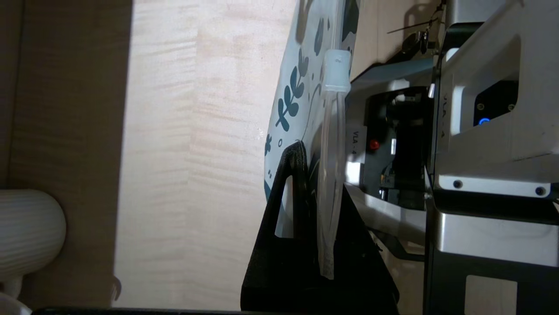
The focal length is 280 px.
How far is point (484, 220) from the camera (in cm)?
37.3
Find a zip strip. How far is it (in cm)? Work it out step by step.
Pixel: (327, 183)
Opposite edges: (326, 277), (338, 49)
Size in the image = √((338 - 326)² + (277 - 49)²) = 228 px
True size ≈ 5.8 cm
Distance from the camera = focal length × true size / size in the image = 280 × 5.8 / 228 = 7.1 cm
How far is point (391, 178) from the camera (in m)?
0.813
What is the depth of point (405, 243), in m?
0.804
